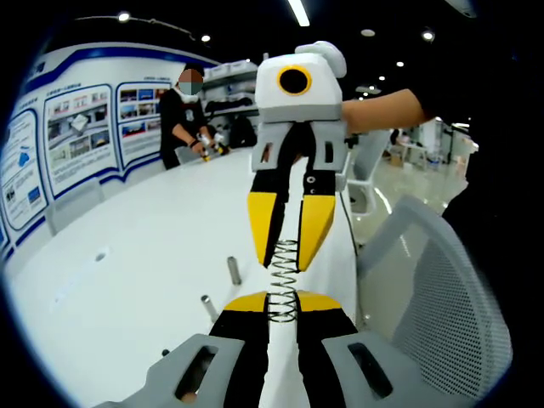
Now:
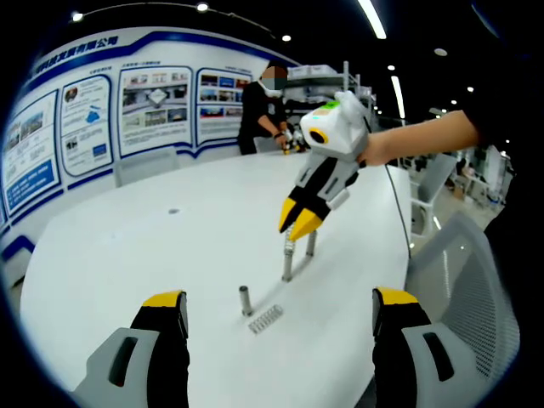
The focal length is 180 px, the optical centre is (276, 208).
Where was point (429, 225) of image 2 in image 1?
[372, 201]
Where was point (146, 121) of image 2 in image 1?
[71, 152]
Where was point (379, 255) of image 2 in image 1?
[320, 261]
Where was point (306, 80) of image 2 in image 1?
[226, 78]
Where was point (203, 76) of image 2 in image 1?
[122, 92]
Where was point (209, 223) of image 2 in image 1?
[133, 265]
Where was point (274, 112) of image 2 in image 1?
[192, 118]
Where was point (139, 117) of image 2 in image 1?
[65, 149]
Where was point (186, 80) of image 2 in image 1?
[106, 99]
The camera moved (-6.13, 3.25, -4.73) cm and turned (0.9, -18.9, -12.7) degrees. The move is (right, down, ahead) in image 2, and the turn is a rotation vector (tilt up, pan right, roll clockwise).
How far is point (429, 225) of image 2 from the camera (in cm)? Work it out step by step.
In image 1: (372, 201)
Lens distortion: too large to triangulate
Depth ~ 83.3 cm
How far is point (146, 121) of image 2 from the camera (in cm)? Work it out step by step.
In image 1: (71, 152)
Lens distortion: too large to triangulate
Depth ~ 146.0 cm
